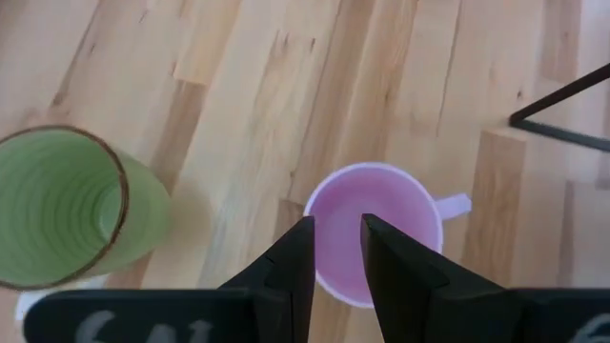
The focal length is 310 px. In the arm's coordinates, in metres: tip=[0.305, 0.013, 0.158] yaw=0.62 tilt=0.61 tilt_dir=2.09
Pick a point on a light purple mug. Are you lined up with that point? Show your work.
Light purple mug: pixel (396, 191)
Spot straight below the gripper: (306, 244)
Error right in the image ≈ 0.058 m
Error up in the image ≈ 0.033 m
Image right, in the arm's axes = (cos(yaw), sin(yaw)) = (cos(0.62), sin(0.62)) = (0.814, 0.581)
Image up, in the arm's axes = (-sin(yaw), cos(yaw)) = (-0.581, 0.814)
Move = error right × image right + error up × image up = 0.058 × (0.814, 0.581) + 0.033 × (-0.581, 0.814) = (0.028, 0.061) m
Target = tip + move = (0.305, 0.013) + (0.028, 0.061) = (0.333, 0.074) m
Length of the move = √(0.028² + 0.061²) = 0.067 m
Lined up (within 0.02 m)? 0.067 ≥ 0.02, so no
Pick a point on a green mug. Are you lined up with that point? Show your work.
Green mug: pixel (86, 199)
Spot straight below the gripper: (306, 244)
Error right in the image ≈ -0.170 m
Error up in the image ≈ 0.030 m
Image right, in the arm's axes = (cos(yaw), sin(yaw)) = (cos(0.62), sin(0.62)) = (0.814, 0.581)
Image up, in the arm's axes = (-sin(yaw), cos(yaw)) = (-0.581, 0.814)
Move = error right × image right + error up × image up = -0.170 × (0.814, 0.581) + 0.030 × (-0.581, 0.814) = (-0.156, -0.074) m
Target = tip + move = (0.305, 0.013) + (-0.156, -0.074) = (0.149, -0.061) m
Length of the move = √((-0.156)² + (-0.074)²) = 0.173 m
Lined up (within 0.02 m)? 0.173 ≥ 0.02, so no
